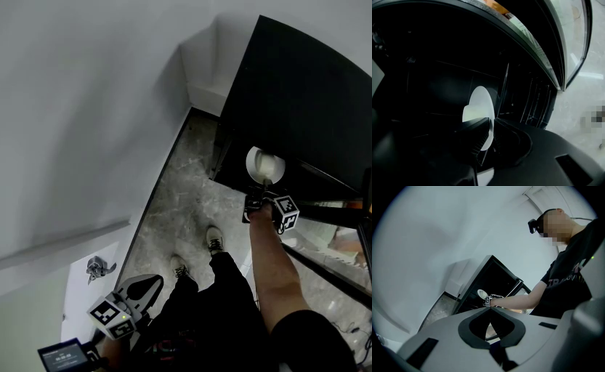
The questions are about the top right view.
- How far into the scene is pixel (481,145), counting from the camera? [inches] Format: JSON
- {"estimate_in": 3.4}
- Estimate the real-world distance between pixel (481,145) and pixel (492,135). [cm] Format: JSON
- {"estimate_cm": 2.6}
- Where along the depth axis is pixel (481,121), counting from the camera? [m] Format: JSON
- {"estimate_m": 0.090}
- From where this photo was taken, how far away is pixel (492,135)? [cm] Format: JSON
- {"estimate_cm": 10.6}
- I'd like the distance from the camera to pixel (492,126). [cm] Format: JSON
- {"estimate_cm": 10.6}
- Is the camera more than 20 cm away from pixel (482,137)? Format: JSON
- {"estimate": false}
